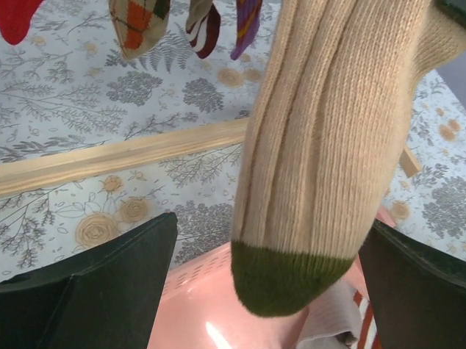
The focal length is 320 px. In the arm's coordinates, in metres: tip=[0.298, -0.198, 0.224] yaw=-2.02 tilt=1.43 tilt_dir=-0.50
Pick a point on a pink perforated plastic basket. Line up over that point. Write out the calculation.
Pink perforated plastic basket: at (206, 323)
Going straight down, the gripper lands at: (266, 219)
Gap right in the picture ≈ 0.008 m (measured parallel to the ground, though from here the point appears left of the landing spot)
Gap up in the picture ≈ -0.022 m
Picture right, in the arm's axes = (cos(yaw), sin(yaw)) = (cos(-2.02), sin(-2.02)) = (-0.434, -0.901)
Picture up, in the arm's axes = (-sin(yaw), cos(yaw)) = (0.901, -0.434)
Move = gap right · picture right + gap up · picture up = 0.008 · (-0.434, -0.901) + (-0.022) · (0.901, -0.434) = (-0.023, 0.002) m
New position = tip + move = (0.298, -0.198) + (-0.023, 0.002) = (0.275, -0.196) m
Distance to move = √((-0.023)² + 0.002²) = 0.023 m
Lined up already (within 0.02 m)? 0.023 ≥ 0.02, so no
